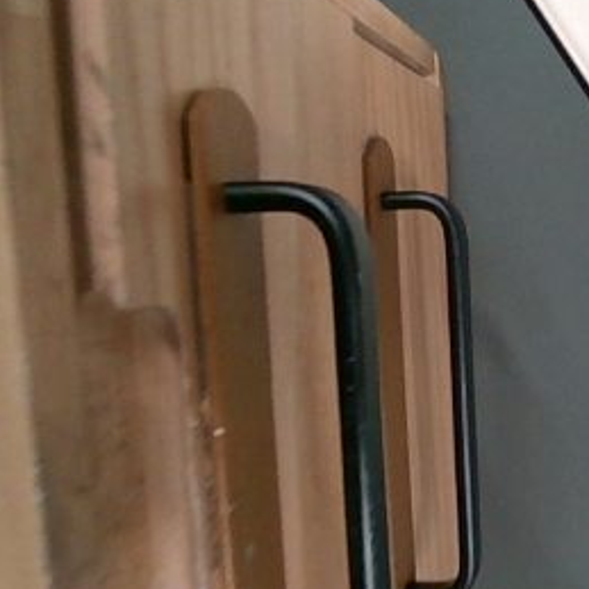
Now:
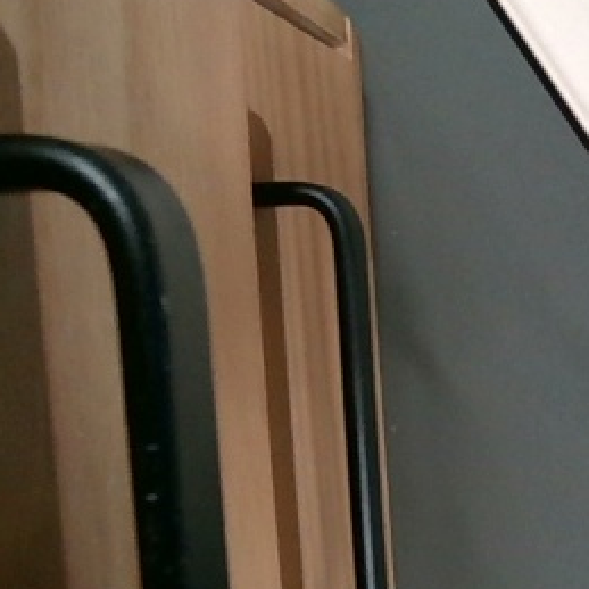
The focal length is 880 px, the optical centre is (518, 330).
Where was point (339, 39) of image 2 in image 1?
[429, 70]
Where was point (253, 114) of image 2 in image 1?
[379, 139]
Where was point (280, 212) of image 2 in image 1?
[399, 214]
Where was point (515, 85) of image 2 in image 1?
[571, 108]
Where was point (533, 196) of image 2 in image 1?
[585, 199]
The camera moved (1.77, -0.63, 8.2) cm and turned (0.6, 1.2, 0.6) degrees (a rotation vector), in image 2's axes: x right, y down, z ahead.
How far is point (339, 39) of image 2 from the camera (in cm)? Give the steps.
Match in image 1: (429, 70)
Lens distortion: small
Corrected for the turn = (429, 70) rotated by (-0.6, -1.2, -0.6) degrees = (408, 80)
Parallax in x = 408 - 339 = 69 px
Pixels from centre = 408 - 518 = -110 px
Depth = (focal length × move right - pixels from centre × move ahead) / parallax = (880 × 1.77 - (-110) × 8.2) / 69 = (1557.6 - (-902)) / 69 = 2459.6 / 69 = 35.6 cm
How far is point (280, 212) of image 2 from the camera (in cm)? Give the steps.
Match in image 1: (399, 214)
Lens distortion: small
Corrected for the turn = (399, 214) rotated by (-0.6, -1.2, -0.6) degrees = (379, 224)
Parallax in x = 379 - 280 = 99 px
Pixels from centre = 379 - 518 = -139 px
Depth = (focal length × move right - pixels from centre × move ahead) / parallax = (880 × 1.77 - (-139) × 8.2) / 99 = (1557.6 - (-1139.8)) / 99 = 2697.4 / 99 = 27.2 cm
